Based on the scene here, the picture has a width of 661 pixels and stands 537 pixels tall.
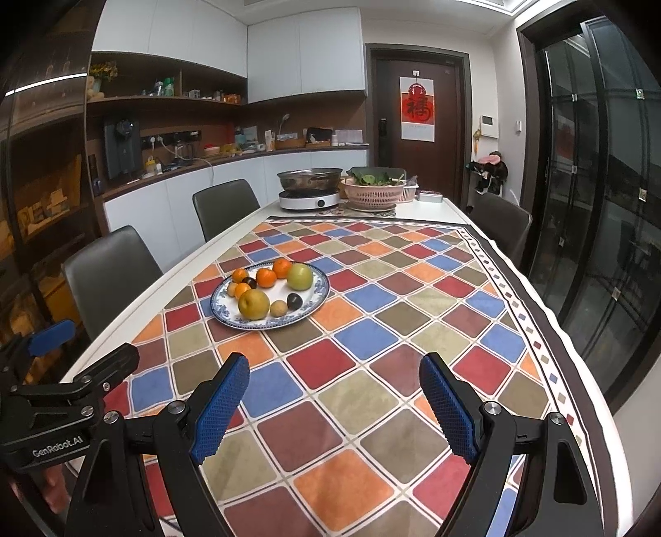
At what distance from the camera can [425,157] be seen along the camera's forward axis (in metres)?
2.158

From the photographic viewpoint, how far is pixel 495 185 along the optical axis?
5.719 ft

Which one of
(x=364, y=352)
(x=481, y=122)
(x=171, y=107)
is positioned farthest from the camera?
(x=481, y=122)

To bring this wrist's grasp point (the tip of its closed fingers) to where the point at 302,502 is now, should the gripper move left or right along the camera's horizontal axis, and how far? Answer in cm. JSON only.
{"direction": "left", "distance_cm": 2.9}

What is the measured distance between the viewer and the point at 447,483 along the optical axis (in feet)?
0.543

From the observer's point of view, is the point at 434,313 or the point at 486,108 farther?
the point at 486,108

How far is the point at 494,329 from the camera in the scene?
34.6 cm

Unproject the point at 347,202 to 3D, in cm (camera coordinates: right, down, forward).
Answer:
(5.5, -36.0, 107.2)

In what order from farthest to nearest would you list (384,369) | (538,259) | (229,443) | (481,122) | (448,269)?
(481,122)
(538,259)
(448,269)
(384,369)
(229,443)

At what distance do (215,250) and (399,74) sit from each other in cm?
241.5

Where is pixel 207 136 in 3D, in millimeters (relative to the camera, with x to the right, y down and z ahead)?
(-1076, -1248, 1691)

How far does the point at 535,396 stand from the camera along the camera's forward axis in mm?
227

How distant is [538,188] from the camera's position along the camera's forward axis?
1.344 m

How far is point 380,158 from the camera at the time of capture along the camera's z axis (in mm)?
2252

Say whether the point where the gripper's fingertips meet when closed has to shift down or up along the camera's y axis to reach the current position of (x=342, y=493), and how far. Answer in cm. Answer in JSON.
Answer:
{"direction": "down", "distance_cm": 14.9}

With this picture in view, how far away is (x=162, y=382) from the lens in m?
0.273

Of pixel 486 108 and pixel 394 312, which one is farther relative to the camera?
pixel 486 108

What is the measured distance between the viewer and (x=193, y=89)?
128.9cm

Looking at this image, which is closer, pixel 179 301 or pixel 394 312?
pixel 394 312

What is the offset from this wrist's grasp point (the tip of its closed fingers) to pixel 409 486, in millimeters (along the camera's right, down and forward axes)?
(67, 147, 41)

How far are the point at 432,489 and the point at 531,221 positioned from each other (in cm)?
75.4

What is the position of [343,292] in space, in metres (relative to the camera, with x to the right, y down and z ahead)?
(0.015, 0.013, 0.457)

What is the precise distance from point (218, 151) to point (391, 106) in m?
1.630

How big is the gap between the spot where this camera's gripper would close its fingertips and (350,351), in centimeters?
20.8

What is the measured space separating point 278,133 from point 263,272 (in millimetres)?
2179

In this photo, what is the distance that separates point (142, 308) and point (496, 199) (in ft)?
3.717

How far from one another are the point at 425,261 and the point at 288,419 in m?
0.449
